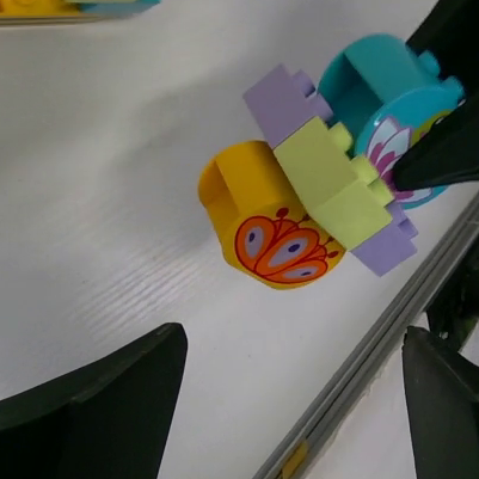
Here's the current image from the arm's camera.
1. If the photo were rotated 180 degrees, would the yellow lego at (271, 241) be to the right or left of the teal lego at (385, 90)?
right
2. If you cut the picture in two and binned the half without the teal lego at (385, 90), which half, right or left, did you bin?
left
